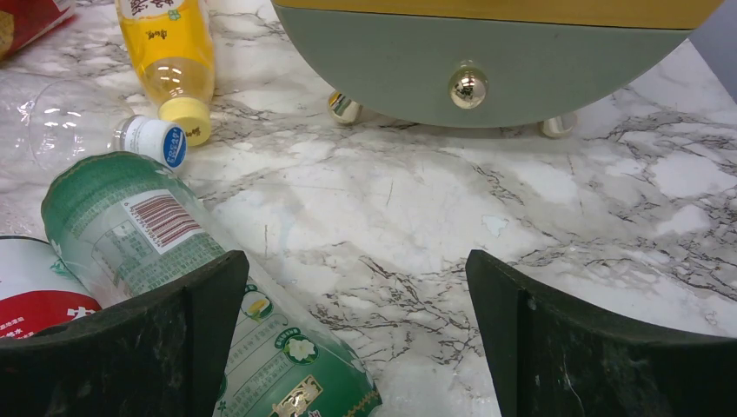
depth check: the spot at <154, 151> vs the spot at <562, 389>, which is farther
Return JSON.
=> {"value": "spot at <154, 151>"}
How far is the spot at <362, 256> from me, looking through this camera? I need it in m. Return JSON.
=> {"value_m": 0.222}
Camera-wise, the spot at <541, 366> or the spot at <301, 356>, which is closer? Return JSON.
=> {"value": "spot at <541, 366>"}
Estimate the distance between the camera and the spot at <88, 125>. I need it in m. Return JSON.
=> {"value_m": 0.245}
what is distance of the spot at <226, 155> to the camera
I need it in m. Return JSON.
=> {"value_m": 0.261}
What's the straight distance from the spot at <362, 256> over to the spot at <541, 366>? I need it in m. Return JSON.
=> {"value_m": 0.144}
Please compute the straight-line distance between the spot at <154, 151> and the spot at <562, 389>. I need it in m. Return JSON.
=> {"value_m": 0.221}
